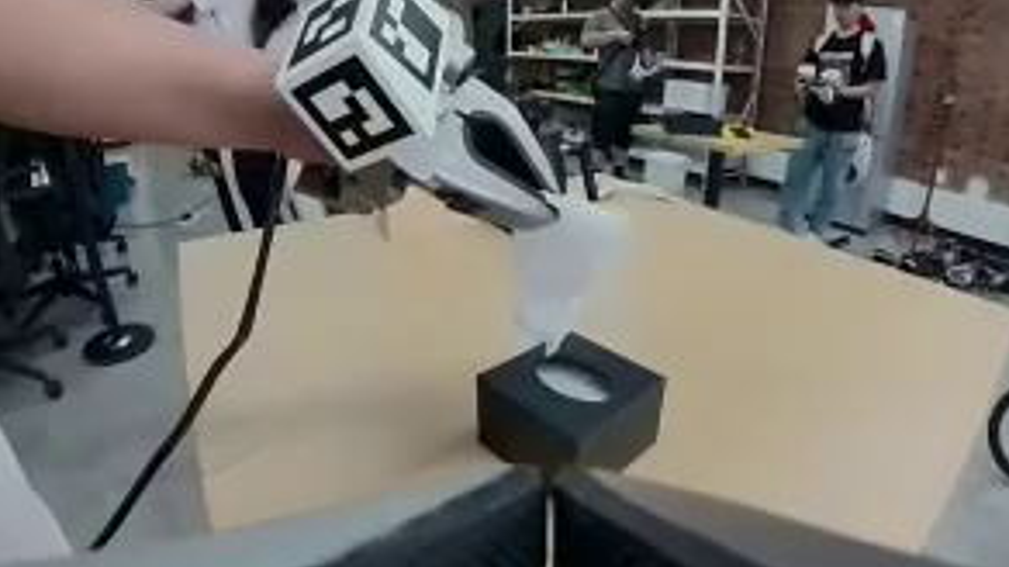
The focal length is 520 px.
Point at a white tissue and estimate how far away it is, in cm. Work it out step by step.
Location: (564, 261)
Edge pixels: (519, 317), (600, 205)
Apparent size = √((600 − 519)² + (317 − 205)²) = 138 px
Actual size ≈ 10.0 cm
Depth = focal length × actual size ÷ apparent size = 520 × 10.0 ÷ 138 = 37.7 cm
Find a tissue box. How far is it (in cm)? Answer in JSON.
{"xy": [533, 426], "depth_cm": 37.2}
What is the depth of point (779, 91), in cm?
407.9
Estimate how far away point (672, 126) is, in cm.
237.2
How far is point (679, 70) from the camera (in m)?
4.526
